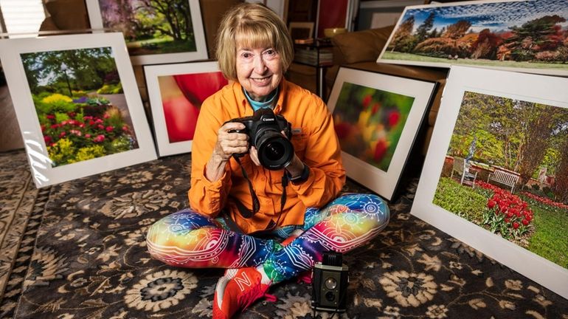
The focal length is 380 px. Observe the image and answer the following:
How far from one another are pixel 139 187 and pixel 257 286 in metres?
1.10

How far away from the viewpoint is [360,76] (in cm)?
210

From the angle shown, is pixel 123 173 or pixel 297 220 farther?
pixel 123 173

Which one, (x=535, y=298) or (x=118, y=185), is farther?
(x=118, y=185)

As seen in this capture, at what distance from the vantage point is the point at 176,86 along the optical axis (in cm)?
240

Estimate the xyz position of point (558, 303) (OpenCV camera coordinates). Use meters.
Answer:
(0.85, 0.44, 1.17)

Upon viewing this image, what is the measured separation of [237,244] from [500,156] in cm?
100

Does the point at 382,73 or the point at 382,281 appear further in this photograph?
the point at 382,73

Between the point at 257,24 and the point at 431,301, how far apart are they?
3.27 feet

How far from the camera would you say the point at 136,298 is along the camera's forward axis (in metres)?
1.20

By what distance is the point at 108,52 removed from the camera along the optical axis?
2236 millimetres

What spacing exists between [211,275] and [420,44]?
1.66m

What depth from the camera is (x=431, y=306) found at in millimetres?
1163

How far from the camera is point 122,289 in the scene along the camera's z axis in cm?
124

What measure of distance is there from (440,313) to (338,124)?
1.24m

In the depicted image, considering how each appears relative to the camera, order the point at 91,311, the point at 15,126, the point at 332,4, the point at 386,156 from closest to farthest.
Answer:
the point at 91,311 < the point at 386,156 < the point at 15,126 < the point at 332,4

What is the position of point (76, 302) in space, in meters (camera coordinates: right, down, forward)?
(-0.65, 0.45, 1.18)

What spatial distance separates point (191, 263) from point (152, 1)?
6.76 feet

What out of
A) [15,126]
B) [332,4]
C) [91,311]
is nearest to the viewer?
[91,311]

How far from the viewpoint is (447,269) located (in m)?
1.33

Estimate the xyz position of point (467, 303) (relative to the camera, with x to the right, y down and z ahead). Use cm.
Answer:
(57, 45, 117)

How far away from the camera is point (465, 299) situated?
119cm

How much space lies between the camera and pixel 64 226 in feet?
5.33
